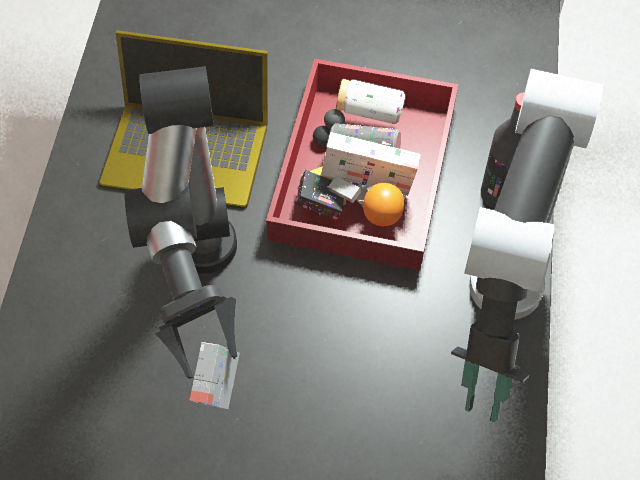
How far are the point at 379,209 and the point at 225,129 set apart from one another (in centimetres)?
40.5

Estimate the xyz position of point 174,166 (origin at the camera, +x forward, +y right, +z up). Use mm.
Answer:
(1587, -220, 111)

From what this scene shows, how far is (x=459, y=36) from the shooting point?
2.29 metres

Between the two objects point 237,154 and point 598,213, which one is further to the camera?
point 598,213

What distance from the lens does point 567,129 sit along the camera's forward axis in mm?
1624

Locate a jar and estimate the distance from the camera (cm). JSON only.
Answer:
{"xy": [370, 101], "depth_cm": 205.9}

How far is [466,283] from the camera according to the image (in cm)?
198.5

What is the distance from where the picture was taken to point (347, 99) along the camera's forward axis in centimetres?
206.2

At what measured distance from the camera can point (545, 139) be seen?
161.4 centimetres

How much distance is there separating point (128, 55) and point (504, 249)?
3.030 ft

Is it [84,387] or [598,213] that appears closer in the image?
[84,387]

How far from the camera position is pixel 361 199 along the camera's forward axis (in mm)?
2063

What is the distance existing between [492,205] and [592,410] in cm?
79.6

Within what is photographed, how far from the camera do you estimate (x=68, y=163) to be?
6.967 ft

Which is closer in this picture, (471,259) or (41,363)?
(471,259)

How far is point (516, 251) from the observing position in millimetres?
1551

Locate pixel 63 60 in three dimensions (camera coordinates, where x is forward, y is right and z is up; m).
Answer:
(3.155, -0.772, 0.540)

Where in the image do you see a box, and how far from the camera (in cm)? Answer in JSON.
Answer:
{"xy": [214, 376], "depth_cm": 151.0}

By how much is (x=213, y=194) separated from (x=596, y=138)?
1546 millimetres
